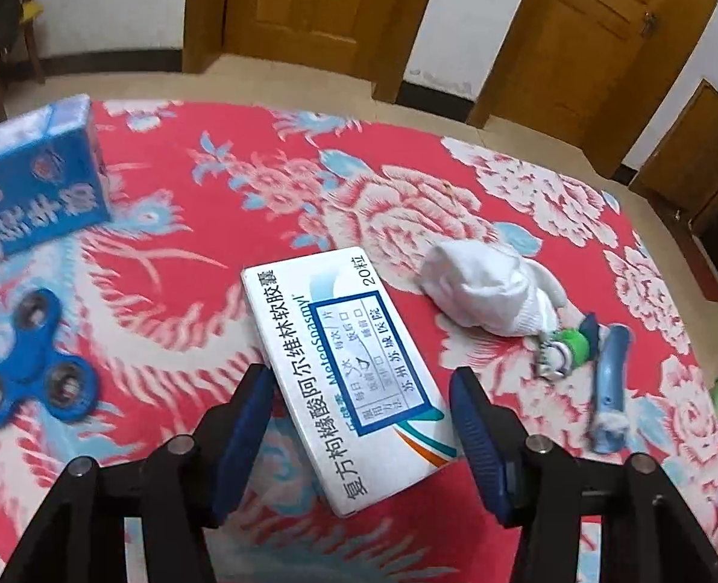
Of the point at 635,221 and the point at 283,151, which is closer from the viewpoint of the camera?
the point at 283,151

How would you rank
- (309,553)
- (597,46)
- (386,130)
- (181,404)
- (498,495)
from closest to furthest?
(498,495)
(309,553)
(181,404)
(386,130)
(597,46)

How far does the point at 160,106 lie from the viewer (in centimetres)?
24.3

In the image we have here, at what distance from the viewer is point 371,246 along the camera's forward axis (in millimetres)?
202

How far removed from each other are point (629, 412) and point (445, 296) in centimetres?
14.4

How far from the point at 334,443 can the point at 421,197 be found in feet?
0.586

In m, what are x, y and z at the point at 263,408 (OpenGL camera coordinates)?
(-0.029, -0.035, -0.104)

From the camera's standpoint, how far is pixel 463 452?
0.331 ft

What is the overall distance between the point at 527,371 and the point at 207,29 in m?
1.833

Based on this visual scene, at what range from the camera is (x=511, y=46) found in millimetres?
1233

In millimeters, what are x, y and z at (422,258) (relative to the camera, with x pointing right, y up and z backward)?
(36, 19, -207)

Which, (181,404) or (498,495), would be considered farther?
(181,404)

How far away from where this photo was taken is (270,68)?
58.55 inches

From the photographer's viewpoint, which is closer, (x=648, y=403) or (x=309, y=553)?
(x=309, y=553)

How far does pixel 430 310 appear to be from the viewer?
18.5 cm

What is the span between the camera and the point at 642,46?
1222mm

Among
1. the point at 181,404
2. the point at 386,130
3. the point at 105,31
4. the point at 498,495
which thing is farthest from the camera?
the point at 105,31

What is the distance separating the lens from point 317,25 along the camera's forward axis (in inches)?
54.63

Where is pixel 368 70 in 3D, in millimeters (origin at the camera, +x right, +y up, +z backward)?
(43, 1057, -1546)

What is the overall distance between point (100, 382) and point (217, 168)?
147 millimetres

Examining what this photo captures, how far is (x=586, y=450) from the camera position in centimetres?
15.4

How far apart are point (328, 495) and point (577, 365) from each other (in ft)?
0.487

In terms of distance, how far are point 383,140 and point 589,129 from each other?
2.165m
